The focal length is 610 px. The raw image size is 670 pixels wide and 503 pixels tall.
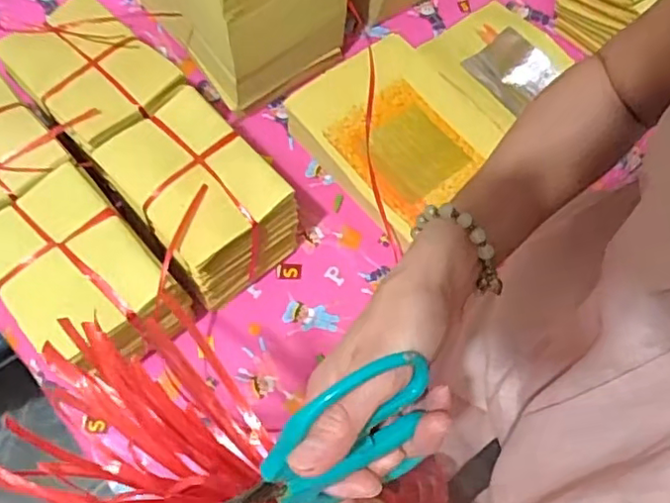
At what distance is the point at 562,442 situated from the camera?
0.962 feet

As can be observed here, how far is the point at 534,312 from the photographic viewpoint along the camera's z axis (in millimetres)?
433

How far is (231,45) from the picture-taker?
0.634 metres

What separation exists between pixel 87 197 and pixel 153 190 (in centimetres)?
5.8

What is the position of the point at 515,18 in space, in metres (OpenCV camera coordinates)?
(0.233, -0.301, 0.782)

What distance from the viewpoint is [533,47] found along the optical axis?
0.762 metres

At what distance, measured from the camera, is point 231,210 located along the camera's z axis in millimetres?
561

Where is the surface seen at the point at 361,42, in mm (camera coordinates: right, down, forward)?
(35, -267, 781)

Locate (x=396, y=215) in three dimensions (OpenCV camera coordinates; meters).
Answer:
(0.064, -0.037, 0.631)

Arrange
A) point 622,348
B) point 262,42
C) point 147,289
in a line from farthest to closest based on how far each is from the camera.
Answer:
point 262,42 > point 147,289 > point 622,348

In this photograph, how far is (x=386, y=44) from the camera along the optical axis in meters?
0.712

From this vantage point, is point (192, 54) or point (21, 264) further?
point (192, 54)

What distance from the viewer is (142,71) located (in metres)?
0.618

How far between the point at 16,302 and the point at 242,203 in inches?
8.25

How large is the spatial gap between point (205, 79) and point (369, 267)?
12.25 inches

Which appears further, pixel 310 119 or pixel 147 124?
pixel 310 119

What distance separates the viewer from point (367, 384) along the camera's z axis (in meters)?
0.260

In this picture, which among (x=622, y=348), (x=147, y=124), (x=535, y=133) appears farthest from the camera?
(x=147, y=124)

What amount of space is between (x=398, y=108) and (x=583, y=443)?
18.62 inches

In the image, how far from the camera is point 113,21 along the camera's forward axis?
643mm

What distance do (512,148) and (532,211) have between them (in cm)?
4.1

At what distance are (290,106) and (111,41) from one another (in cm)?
19.3
